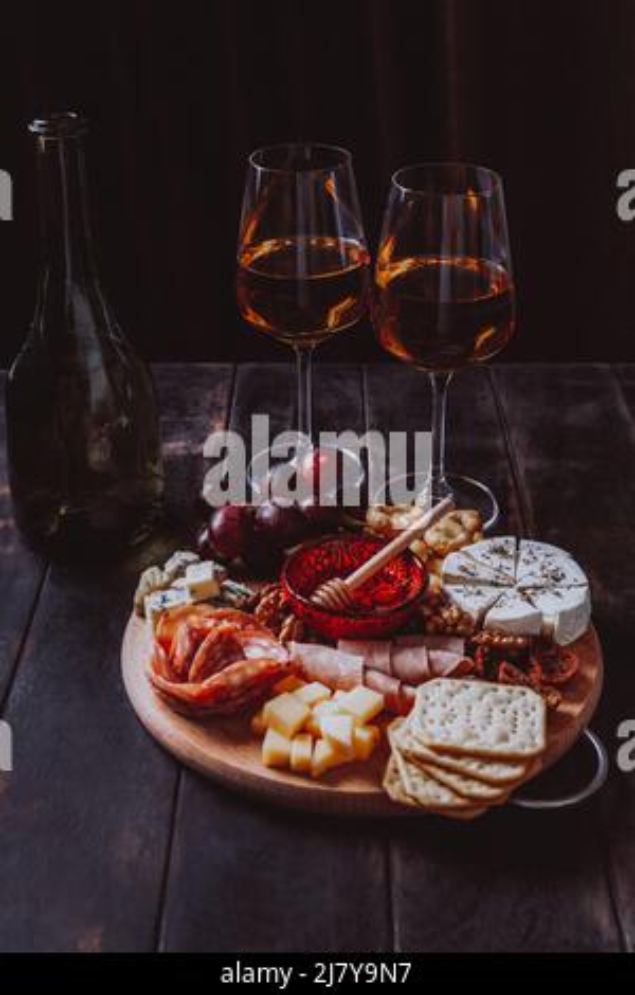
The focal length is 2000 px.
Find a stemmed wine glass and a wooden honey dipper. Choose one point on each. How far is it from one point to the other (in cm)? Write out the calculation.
Stemmed wine glass: at (443, 291), depth ≈ 128.6 cm
Wooden honey dipper: at (367, 570), depth ≈ 124.7 cm
Offset across the image ≈ 18.5 cm
Depth offset = 128.6 − 124.7 = 3.9 cm
Distance = √(offset across the image² + depth offset²) = √(18.5² + 3.9²) = 18.9 cm
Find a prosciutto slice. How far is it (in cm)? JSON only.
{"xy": [329, 665], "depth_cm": 119.4}
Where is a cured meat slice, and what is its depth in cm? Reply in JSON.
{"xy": [221, 689], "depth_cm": 116.9}
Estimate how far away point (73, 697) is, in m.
1.219
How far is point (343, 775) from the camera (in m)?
1.134
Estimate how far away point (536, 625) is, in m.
1.226
